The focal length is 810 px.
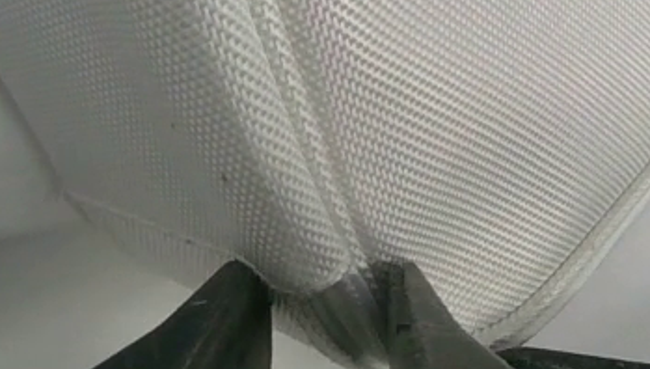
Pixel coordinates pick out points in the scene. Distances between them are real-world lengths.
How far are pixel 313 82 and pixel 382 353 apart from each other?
5.2cm

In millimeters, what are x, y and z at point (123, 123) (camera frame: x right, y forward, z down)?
(-34, 139, -10)

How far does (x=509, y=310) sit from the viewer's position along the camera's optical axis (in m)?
0.169

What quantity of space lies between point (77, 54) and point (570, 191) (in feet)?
0.340

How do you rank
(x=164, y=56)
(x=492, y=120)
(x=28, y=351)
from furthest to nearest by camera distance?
(x=28, y=351) > (x=492, y=120) > (x=164, y=56)

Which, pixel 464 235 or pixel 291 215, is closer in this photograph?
pixel 291 215

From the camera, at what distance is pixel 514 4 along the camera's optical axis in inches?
5.78

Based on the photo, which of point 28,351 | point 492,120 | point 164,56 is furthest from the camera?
point 28,351

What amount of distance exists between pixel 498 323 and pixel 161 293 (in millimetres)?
94

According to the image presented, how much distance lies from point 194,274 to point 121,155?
0.030 m

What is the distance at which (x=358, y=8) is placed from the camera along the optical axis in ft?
0.390

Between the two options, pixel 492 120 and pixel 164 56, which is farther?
pixel 492 120

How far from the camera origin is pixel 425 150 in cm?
13.7

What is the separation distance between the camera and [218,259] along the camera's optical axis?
0.493ft

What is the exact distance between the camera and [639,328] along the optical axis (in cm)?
49.4

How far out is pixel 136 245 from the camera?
0.584ft

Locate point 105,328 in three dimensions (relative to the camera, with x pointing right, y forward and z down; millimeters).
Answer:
(-55, 206, 36)

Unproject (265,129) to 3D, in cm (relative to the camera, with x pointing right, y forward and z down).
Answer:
(-0.8, 11.7, -0.8)

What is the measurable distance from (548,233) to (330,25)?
0.080 m

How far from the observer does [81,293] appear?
19.9 cm

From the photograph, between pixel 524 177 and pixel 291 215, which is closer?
pixel 291 215

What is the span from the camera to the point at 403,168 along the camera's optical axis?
13.4 centimetres

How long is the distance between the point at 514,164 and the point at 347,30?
54 millimetres
